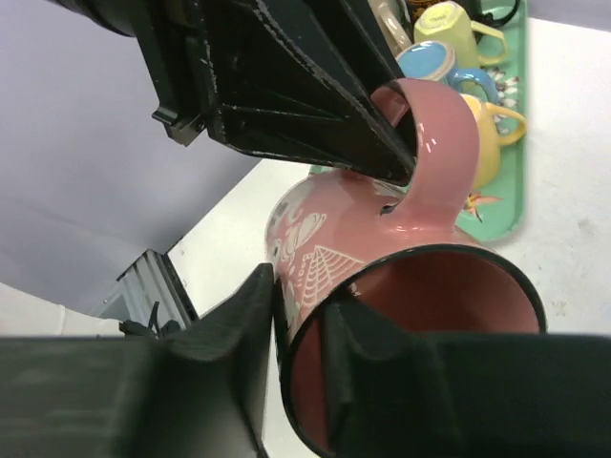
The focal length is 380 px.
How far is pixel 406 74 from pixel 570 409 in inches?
19.47

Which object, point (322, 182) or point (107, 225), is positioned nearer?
point (322, 182)

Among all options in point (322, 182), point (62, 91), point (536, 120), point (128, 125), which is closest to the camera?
point (322, 182)

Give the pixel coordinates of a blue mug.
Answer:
[434, 62]

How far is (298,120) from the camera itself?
148 millimetres

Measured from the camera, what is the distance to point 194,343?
72 mm

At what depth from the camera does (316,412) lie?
4.95 inches

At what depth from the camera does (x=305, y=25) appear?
4.64 inches

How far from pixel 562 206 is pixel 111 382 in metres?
0.50

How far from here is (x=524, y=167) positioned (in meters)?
0.45

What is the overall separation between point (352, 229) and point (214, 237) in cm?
58.6

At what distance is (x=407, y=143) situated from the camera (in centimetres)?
15.2

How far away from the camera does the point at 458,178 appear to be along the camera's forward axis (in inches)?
4.30

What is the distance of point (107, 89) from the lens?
560 millimetres

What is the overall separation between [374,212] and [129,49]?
56.5 centimetres

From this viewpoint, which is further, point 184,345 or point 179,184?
point 179,184

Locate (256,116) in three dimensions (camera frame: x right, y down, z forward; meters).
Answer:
(-0.019, -0.045, 0.152)

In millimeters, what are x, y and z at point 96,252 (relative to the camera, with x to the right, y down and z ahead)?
(-387, 46, 700)
